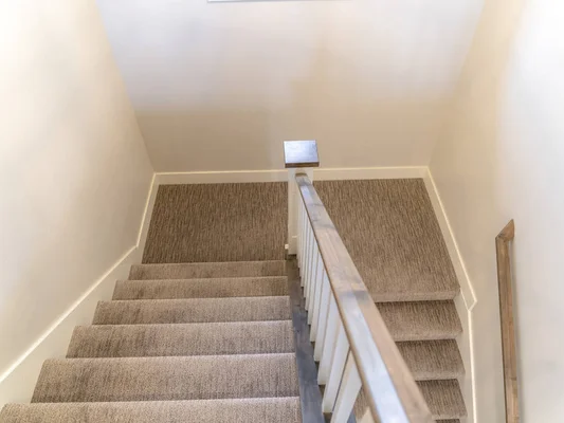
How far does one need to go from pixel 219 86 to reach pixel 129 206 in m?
0.98

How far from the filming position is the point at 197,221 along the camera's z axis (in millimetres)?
3315

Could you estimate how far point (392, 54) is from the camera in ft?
8.80

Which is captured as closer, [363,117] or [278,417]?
[278,417]

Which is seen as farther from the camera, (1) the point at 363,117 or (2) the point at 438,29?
(1) the point at 363,117

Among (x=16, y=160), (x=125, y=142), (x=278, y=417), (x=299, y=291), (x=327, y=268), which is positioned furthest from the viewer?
(x=125, y=142)

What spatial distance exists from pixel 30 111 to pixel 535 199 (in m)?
2.09

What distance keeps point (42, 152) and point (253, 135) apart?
1.62 metres

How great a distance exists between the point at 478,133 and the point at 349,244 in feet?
3.43

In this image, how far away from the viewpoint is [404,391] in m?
0.69

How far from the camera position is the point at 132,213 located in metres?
2.96

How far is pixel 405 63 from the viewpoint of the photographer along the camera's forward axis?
8.96 feet

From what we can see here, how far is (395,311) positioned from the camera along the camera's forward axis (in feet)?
8.93

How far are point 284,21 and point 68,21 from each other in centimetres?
113

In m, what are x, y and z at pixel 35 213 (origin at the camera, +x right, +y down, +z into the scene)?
(-0.96, 0.01, 1.70)

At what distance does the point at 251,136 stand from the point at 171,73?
71 centimetres

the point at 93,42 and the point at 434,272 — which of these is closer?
the point at 93,42

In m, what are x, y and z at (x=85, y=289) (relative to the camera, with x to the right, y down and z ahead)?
(-0.96, 0.38, 2.15)

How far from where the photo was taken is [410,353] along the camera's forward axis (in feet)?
8.83

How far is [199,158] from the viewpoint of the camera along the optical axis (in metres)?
3.32

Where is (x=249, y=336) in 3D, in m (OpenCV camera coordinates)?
(-0.13, 0.50, 1.75)

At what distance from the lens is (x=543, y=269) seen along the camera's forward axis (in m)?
1.82

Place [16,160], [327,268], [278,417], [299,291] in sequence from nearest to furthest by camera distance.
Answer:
[327,268]
[278,417]
[16,160]
[299,291]
